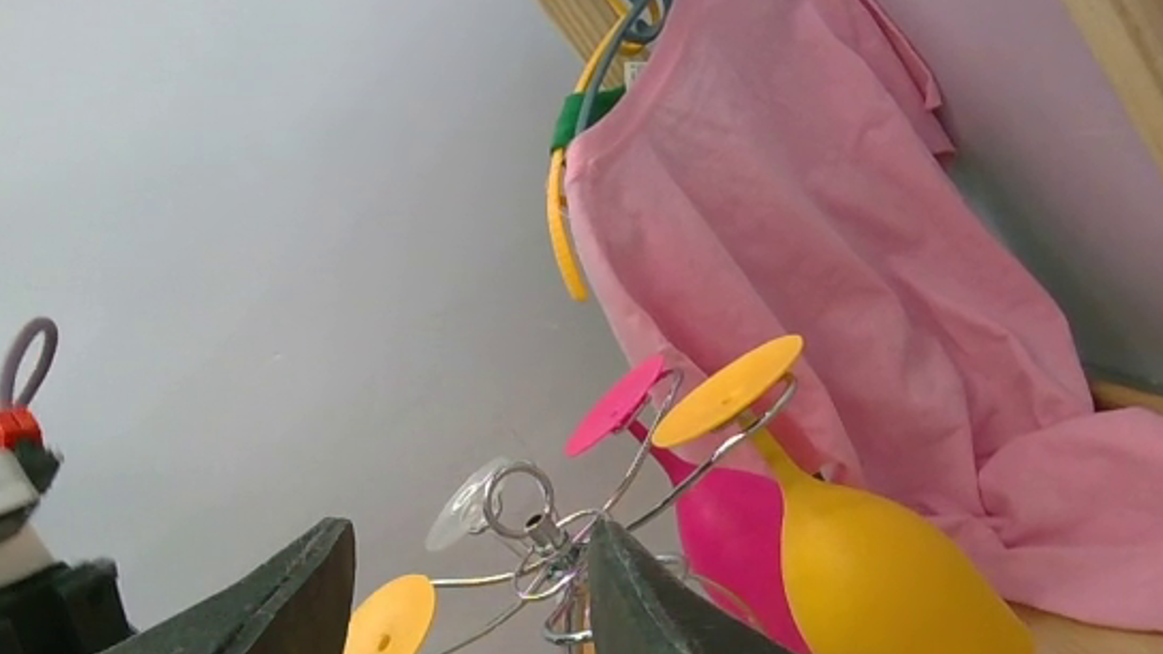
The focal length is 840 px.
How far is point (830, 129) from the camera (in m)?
0.649
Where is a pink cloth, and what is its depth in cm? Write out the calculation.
Pixel: (760, 193)
Endpoints: (655, 46), (1074, 616)
Size in the image = √((1074 - 655)² + (616 - 46)²) = 707 px
True size ≈ 47.8 cm
Depth = focal length · true size / size in the image = 840 · 47.8 / 707 = 56.8 cm
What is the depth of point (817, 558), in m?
0.350
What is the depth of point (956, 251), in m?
0.662
